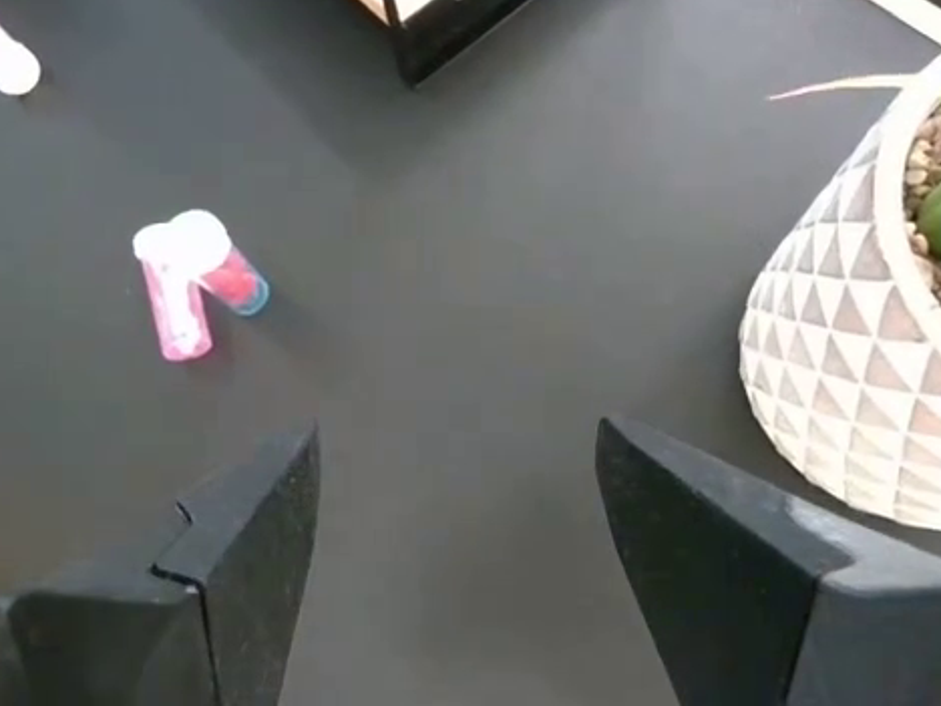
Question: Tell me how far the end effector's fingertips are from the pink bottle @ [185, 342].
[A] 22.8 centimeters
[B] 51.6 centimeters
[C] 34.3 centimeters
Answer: A

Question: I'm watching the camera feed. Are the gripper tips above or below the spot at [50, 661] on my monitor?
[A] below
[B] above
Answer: B

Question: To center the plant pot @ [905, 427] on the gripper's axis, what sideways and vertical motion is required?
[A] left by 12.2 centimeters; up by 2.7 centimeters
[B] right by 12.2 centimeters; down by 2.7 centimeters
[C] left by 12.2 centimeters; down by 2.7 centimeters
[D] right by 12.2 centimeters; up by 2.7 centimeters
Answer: B

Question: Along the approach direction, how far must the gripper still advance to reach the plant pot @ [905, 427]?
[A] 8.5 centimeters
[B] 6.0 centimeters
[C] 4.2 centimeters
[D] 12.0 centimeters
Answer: B

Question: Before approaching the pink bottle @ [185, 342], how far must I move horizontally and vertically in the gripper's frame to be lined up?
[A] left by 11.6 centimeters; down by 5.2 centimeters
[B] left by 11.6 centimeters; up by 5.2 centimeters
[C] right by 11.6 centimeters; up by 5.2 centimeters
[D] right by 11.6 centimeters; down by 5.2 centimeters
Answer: A

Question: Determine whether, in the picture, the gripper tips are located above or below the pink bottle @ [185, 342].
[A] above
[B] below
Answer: B

